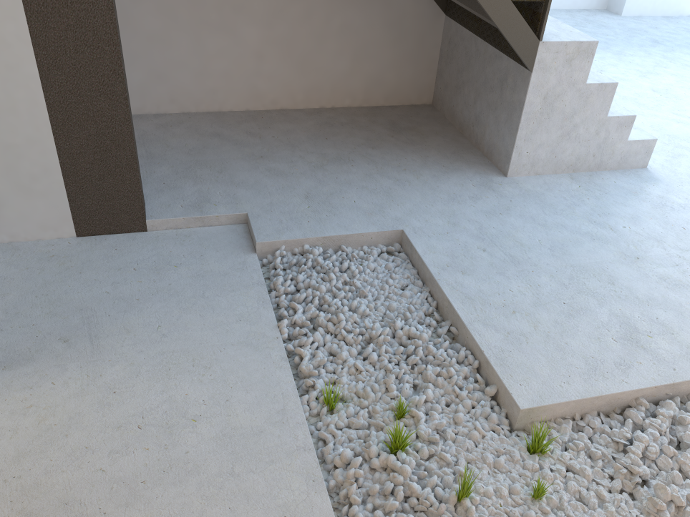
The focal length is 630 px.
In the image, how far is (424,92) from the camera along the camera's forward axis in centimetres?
445

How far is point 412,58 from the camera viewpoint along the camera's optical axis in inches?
169

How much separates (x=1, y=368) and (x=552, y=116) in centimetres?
288

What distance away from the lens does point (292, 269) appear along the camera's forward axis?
112 inches

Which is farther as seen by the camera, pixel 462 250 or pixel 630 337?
pixel 462 250

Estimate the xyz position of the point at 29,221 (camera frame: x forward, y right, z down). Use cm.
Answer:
(282, -139, -16)

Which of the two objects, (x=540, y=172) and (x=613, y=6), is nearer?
(x=540, y=172)

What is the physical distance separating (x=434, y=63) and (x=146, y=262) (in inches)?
99.4

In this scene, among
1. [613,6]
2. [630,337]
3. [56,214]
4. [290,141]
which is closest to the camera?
[630,337]

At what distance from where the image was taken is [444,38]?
423 cm

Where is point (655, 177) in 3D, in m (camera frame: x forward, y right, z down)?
(3.73, 1.81, -0.47)

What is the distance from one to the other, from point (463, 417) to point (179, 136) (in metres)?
2.49

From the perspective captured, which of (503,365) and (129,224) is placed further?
(129,224)

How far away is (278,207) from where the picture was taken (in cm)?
315

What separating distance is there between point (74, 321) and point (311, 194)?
135cm

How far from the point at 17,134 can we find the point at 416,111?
2577mm

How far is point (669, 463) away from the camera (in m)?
2.02

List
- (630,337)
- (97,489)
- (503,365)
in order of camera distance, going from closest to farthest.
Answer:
(97,489), (503,365), (630,337)

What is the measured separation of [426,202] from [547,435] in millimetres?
1505

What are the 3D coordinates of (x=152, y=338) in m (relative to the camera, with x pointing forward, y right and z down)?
(2.37, -0.72, 0.30)

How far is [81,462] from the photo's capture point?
1877mm

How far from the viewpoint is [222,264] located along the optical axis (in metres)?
2.81

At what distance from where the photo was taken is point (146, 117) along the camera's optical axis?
13.0 feet
